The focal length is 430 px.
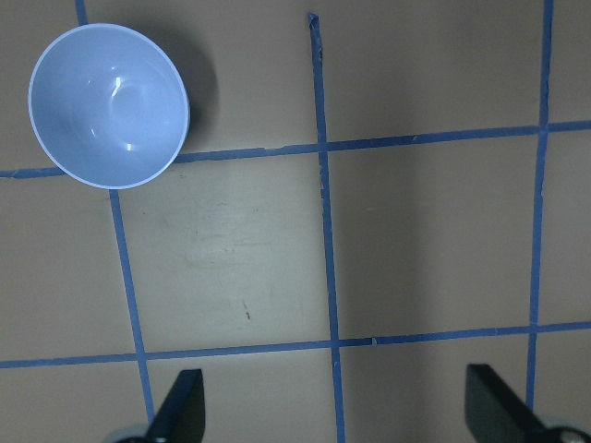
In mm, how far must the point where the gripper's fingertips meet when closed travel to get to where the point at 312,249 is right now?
339

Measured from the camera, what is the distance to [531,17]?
439mm

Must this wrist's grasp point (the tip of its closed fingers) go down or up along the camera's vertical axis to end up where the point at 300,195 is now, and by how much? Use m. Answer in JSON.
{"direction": "up", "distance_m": 0.089}

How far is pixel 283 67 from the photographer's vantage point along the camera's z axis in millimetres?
453

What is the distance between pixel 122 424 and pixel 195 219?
29.3 centimetres

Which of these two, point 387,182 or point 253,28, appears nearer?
point 253,28

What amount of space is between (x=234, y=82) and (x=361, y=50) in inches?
5.45

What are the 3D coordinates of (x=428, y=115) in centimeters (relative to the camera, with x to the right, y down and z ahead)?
(14.2, -11.6, 46.3)

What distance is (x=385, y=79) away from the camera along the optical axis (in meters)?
0.455

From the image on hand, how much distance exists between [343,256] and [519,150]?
8.87 inches

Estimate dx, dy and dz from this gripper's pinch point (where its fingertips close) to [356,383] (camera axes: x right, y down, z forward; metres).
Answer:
(0.061, 0.144, 0.377)

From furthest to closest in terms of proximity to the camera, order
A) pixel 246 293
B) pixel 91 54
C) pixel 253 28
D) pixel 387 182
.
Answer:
pixel 246 293 → pixel 387 182 → pixel 253 28 → pixel 91 54

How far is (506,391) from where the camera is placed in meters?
0.124

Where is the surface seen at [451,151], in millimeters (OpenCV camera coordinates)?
(168, -79, 471)

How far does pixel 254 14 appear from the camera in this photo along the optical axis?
442 mm

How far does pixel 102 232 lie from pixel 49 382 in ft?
0.709

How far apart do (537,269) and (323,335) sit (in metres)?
0.264

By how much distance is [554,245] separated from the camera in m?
0.492

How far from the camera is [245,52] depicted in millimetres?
450

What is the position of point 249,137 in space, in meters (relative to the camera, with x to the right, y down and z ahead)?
(-0.053, -0.094, 0.470)

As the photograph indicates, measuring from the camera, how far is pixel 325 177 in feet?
1.573

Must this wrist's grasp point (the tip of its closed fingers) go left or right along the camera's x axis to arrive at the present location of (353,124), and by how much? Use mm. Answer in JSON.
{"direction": "right", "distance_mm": 48}

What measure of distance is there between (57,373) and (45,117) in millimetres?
323

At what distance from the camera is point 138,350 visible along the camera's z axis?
53.0 centimetres

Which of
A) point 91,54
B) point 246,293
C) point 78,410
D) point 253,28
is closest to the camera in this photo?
point 91,54

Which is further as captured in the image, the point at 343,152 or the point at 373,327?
the point at 373,327

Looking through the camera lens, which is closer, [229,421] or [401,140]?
[401,140]
